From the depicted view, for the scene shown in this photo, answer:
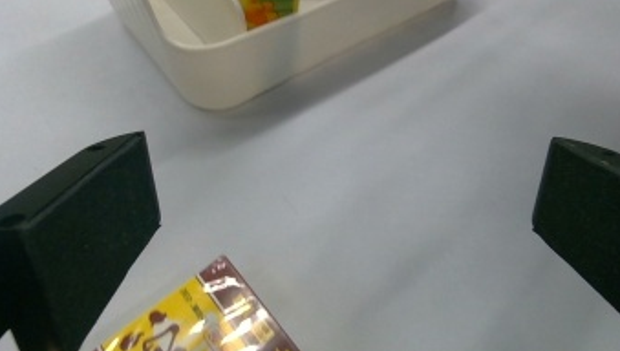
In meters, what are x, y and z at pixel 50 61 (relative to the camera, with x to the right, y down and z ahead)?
(-0.151, -0.066, 0.228)

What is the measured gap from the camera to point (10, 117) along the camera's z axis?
0.665 ft

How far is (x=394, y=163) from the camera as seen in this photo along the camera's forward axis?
0.20 metres

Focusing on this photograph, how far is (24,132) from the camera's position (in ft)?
0.65

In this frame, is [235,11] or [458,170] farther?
[458,170]

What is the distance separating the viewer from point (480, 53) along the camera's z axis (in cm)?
24.6

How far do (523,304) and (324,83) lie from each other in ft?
0.48

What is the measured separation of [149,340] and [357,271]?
0.268ft

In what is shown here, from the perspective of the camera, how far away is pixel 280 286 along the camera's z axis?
16.2 cm

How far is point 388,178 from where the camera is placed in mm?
193

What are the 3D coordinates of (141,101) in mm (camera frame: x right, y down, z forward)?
(-91, -40, 213)

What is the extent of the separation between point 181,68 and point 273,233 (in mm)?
84

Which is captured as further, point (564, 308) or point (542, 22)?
point (542, 22)

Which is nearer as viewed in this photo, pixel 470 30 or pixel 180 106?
pixel 180 106

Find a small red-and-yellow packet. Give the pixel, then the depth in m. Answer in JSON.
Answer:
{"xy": [196, 333], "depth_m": 0.129}

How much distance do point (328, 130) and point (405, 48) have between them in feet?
0.28

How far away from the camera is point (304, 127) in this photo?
0.21 meters

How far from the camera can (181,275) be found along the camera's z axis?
0.16 metres
